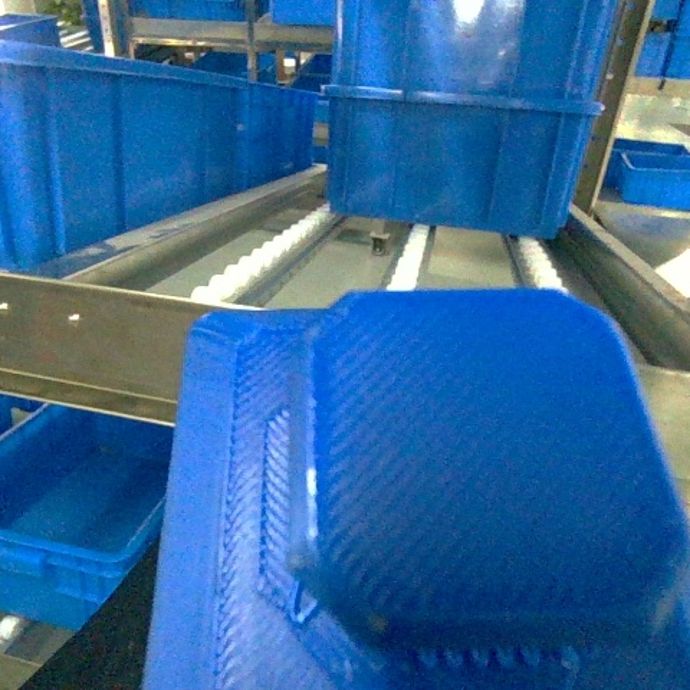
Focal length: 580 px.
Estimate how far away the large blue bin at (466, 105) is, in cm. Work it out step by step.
True size ≈ 33.1 cm
Endpoints: (328, 89), (591, 120)
Size in pixels = √((591 - 328)² + (120 - 89)²) = 265 px
Distance from the camera = focal length · true size / size in pixels = 580 · 33.1 / 265 = 72.4 cm
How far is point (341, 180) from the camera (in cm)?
82.0
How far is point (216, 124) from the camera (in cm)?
75.8
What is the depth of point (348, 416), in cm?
6.6
